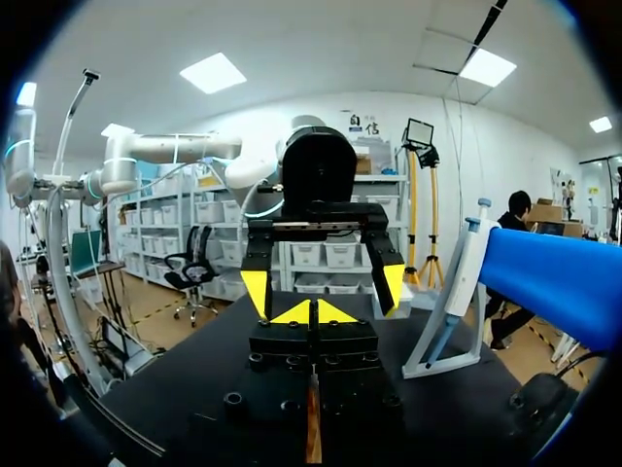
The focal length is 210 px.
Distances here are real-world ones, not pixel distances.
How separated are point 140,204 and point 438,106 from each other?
15.364 ft

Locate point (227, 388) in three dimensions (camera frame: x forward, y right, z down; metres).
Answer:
(0.241, -0.147, 0.271)

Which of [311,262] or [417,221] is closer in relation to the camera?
[311,262]

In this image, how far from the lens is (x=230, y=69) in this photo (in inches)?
61.66

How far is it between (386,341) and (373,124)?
2414 millimetres

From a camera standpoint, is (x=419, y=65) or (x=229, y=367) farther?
(x=419, y=65)

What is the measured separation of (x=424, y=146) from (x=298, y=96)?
5.777 ft

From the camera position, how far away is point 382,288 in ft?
0.472

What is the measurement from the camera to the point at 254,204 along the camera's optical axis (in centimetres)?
35.3

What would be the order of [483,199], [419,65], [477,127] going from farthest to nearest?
[477,127] → [419,65] → [483,199]

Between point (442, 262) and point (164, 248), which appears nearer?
point (442, 262)

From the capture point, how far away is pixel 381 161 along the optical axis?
2202 mm

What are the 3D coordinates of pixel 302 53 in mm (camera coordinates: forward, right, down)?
(1488, -122, -1725)

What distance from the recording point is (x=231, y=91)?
206.5 cm

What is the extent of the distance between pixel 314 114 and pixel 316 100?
0.216 meters

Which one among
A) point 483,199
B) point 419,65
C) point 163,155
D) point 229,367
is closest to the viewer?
point 483,199

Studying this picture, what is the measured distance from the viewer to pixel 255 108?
2.454 metres

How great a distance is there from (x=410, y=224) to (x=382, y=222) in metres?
1.629

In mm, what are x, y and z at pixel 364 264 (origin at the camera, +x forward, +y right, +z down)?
(1849, 463, 342)

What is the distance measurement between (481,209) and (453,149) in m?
2.582

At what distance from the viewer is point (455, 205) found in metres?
2.048

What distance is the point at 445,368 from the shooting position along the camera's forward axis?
0.806ft

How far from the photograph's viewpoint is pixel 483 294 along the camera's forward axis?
0.771 feet
